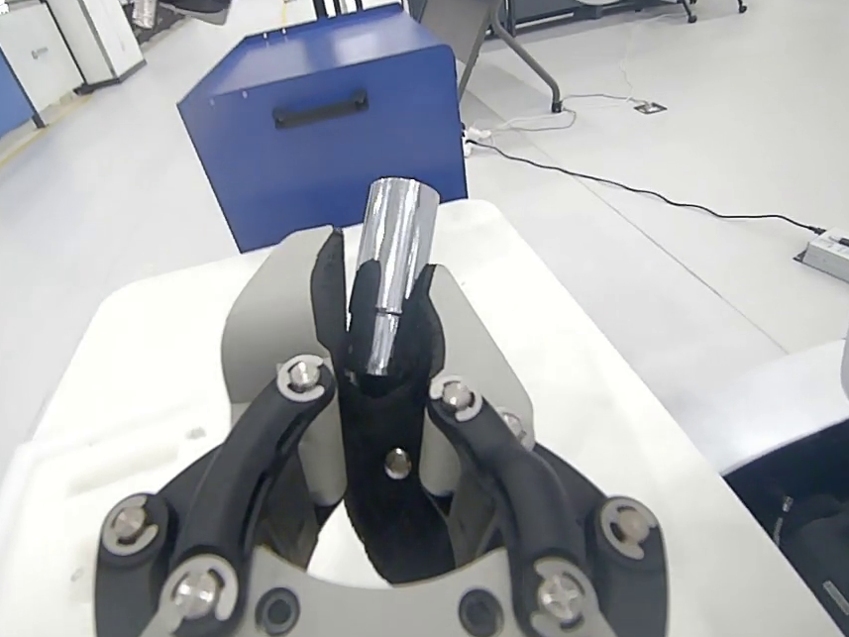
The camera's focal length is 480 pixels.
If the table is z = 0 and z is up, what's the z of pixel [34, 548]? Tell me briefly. It's 0.0 centimetres up.
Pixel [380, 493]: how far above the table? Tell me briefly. It's 23.3 centimetres up.
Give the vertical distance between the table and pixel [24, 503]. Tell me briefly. It's 0.0 centimetres up.
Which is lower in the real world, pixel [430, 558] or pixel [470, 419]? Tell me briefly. Pixel [430, 558] is lower.
